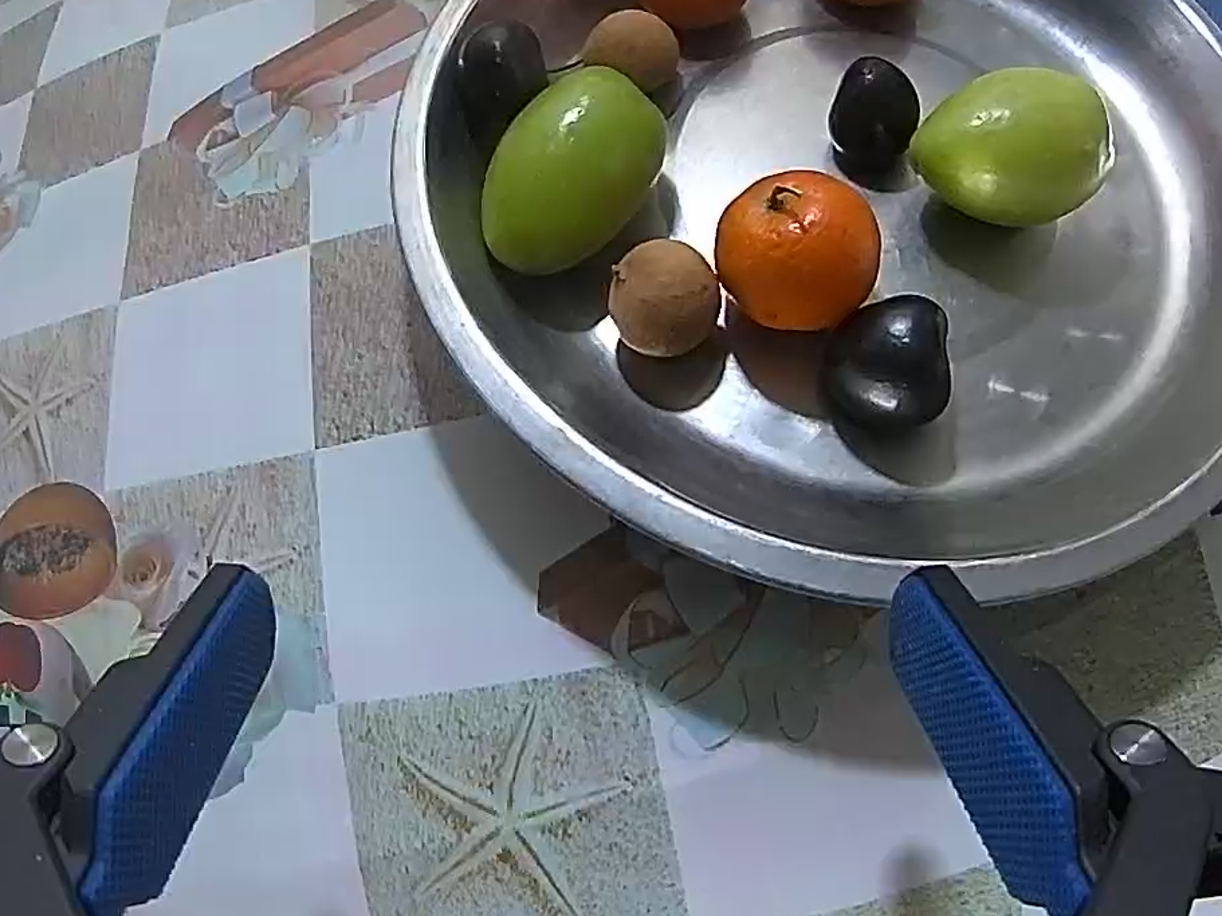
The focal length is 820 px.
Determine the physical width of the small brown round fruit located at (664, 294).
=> 0.024 m
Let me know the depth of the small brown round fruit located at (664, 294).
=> 0.174 m
